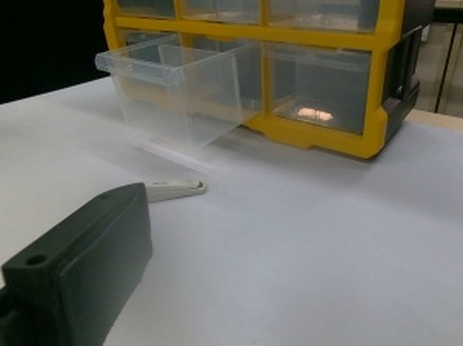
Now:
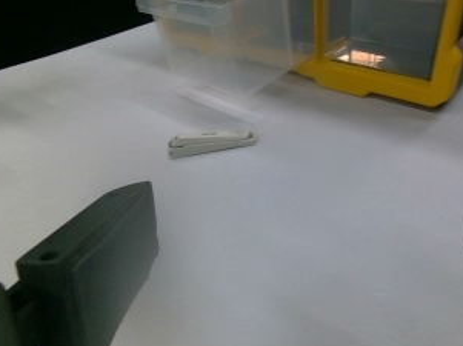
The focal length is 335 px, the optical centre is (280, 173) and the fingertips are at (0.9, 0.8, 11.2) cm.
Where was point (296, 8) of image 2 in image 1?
[245, 71]
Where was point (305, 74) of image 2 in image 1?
[254, 128]
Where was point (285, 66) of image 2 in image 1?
[235, 121]
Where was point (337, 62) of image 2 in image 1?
[282, 117]
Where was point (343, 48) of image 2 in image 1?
[289, 106]
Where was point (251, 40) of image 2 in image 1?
[203, 97]
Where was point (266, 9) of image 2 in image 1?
[217, 71]
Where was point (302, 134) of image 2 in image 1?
[250, 183]
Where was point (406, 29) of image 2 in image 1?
[341, 92]
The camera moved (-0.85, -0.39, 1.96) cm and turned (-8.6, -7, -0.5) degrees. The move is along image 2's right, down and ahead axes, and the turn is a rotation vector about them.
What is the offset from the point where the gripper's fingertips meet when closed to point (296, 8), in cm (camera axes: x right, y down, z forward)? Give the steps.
Same point in image 1: (245, 71)
Lens distortion: small, but there's too little parallax to triangulate reliably
Depth by eye ≈ 30.0 cm
Right of the camera = (x - centre x) * depth / focal length = (296 - 280) * 30.0 / 335 = 1.4 cm
Down from the camera = (y - centre y) * depth / focal length = (8 - 173) * 30.0 / 335 = -14.8 cm
From the fingertips = (right, down, depth) - fingertips = (1.4, -14.8, 30.0) - (0.9, 0.8, 11.2) = (0.5, -15.6, 18.8) cm
Would the fingertips close on that exact spot? no
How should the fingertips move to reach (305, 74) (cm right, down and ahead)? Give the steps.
Same point in image 1: (254, 128)
Lens distortion: small
With the camera's turn undone = (254, 128) rotated by (8.6, 7, 0.5) degrees = (296, 75)
Shift in x = 296 - 305 = -9 px, too small to triangulate
Depth by eye ≈ 35.3 cm
Right of the camera = (x - centre x) * depth / focal length = (305 - 280) * 35.3 / 335 = 2.6 cm
Down from the camera = (y - centre y) * depth / focal length = (74 - 173) * 35.3 / 335 = -10.4 cm
From the fingertips = (right, down, depth) - fingertips = (2.6, -10.4, 35.3) - (0.9, 0.8, 11.2) = (1.7, -11.2, 24.1) cm
Would the fingertips close on that exact spot? no
